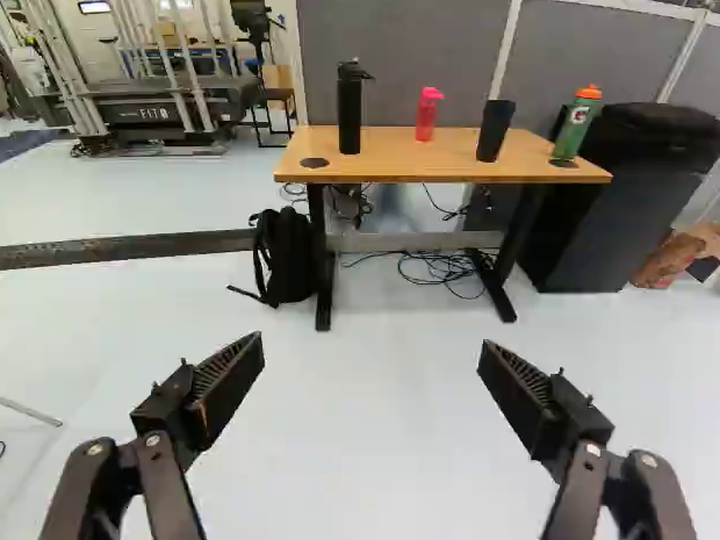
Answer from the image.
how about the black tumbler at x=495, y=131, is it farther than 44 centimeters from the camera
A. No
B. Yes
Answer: B
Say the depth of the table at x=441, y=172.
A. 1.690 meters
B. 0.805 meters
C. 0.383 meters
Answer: B
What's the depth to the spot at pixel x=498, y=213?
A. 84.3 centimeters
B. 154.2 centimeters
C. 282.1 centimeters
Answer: B
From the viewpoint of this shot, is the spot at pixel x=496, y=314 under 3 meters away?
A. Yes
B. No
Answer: A
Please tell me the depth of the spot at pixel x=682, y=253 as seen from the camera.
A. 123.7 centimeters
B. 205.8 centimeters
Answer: A
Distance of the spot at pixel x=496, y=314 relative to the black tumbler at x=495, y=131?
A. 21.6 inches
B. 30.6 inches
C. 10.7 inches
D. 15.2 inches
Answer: B
